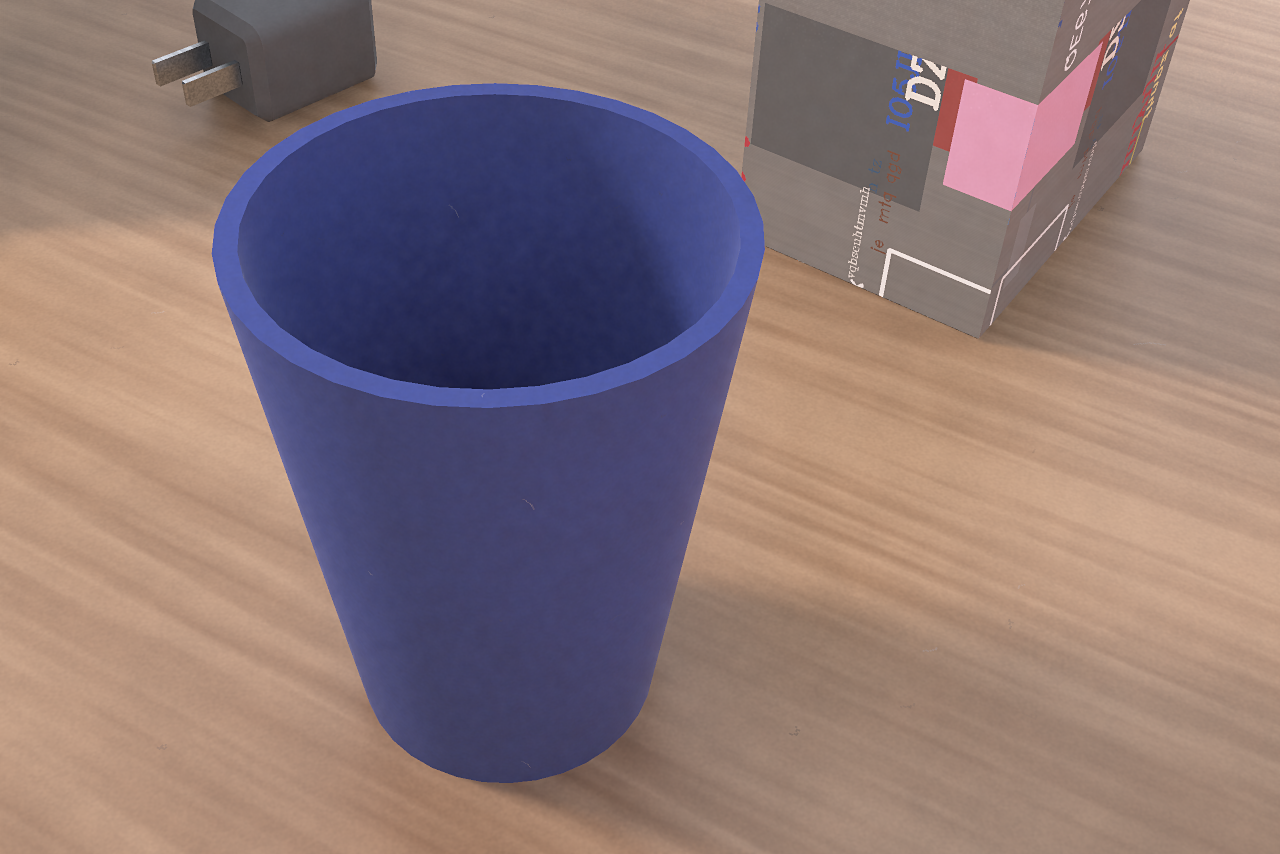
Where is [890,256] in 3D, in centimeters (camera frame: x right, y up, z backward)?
(5.3, 3.6, -30.8)

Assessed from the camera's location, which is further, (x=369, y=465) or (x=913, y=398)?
(x=913, y=398)

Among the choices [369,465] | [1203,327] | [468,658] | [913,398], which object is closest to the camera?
[369,465]

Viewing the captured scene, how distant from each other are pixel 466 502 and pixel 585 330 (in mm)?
61

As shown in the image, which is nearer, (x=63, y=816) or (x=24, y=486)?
(x=63, y=816)

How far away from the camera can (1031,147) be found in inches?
10.90

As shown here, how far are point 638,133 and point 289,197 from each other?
4.8cm

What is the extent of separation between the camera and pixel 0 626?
0.798 feet

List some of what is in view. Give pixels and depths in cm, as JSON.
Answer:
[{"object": "charger", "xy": [273, 53], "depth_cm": 34.6}]

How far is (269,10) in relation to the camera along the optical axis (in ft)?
1.139

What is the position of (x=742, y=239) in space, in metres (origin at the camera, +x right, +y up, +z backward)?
(0.013, 0.023, -0.181)

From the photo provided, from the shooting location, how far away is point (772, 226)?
0.323 metres

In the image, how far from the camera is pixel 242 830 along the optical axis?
0.713 feet

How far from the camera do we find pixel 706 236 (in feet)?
0.646

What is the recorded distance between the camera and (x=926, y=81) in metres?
0.280

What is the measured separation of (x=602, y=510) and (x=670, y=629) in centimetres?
7.5

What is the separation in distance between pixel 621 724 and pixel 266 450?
0.093 m

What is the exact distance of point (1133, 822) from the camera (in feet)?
0.734
